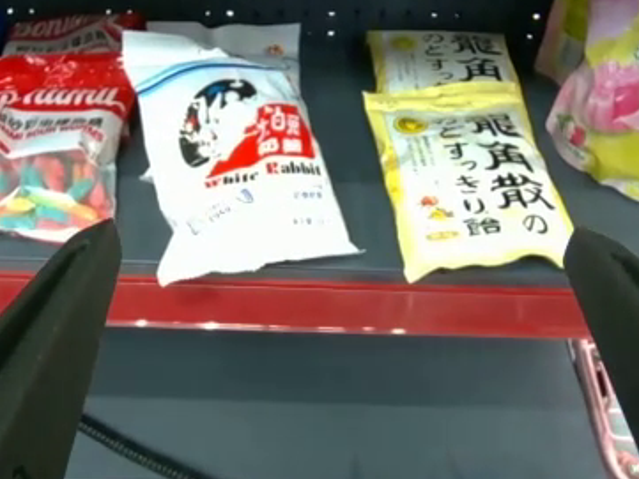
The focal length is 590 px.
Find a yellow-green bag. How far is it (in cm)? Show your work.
Pixel: (469, 163)
Edges: (387, 197), (542, 160)
Size in pixels = sqrt((542 - 387)^2 + (197 - 160)^2) = 159 px
Actual size: about 10.5 cm
Depth = focal length * actual size / size in pixels = 590 * 10.5 / 159 = 39.0 cm
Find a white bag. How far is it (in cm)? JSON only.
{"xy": [234, 147], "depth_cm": 34.7}
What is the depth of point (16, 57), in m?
0.403
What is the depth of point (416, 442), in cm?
58.7
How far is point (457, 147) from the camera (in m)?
0.373
